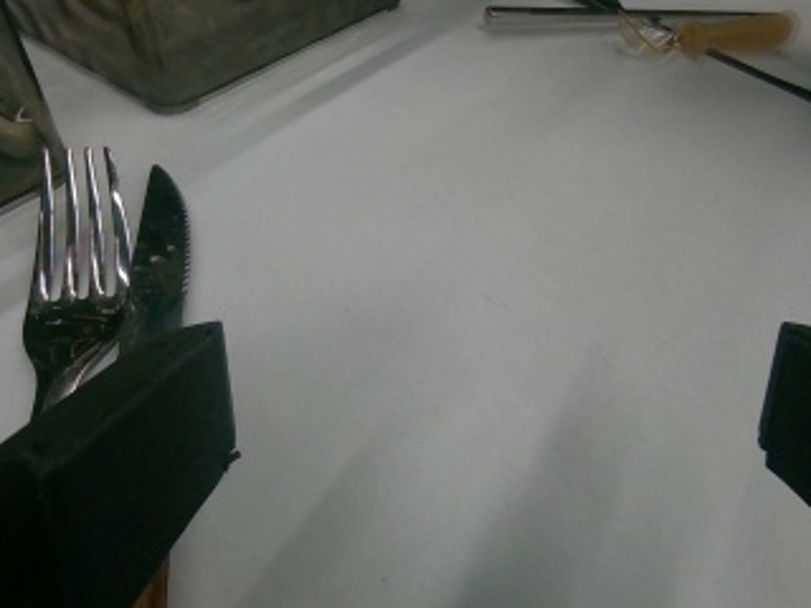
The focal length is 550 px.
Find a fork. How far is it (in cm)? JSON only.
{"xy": [74, 315], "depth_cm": 14.0}
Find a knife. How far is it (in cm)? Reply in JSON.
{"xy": [160, 254], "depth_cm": 15.6}
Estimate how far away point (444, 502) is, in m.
0.130
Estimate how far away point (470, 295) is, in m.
0.170
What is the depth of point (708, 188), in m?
0.228
